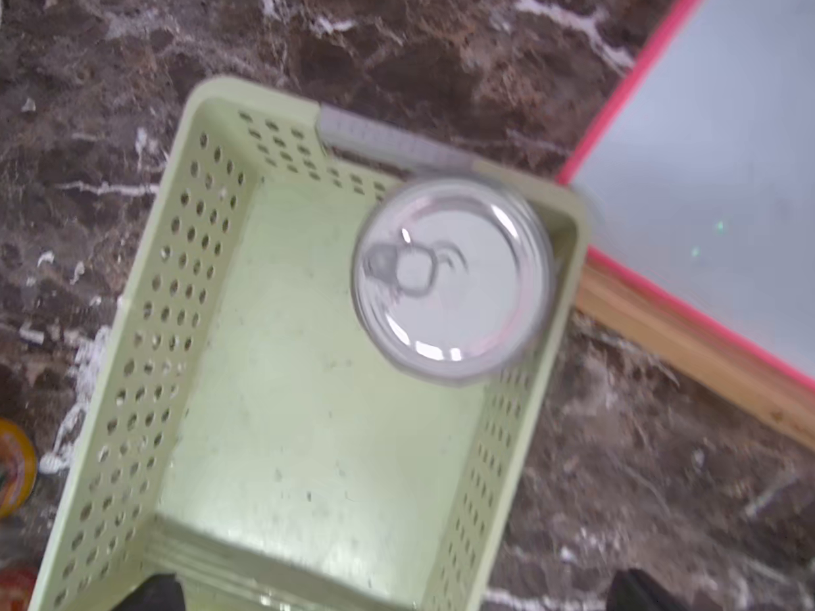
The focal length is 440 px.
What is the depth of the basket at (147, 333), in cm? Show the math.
Actual size ~ 21.4 cm
Opposite edges: (106, 366), (514, 493)
Size in the image = sqrt((514 - 106)**2 + (493 - 366)**2) = 427 px
Depth = focal length * actual size / size in the image = 440 * 21.4 / 427 = 22.1 cm
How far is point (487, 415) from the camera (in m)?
0.280
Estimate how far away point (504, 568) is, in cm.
29.6
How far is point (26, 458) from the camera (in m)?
0.299
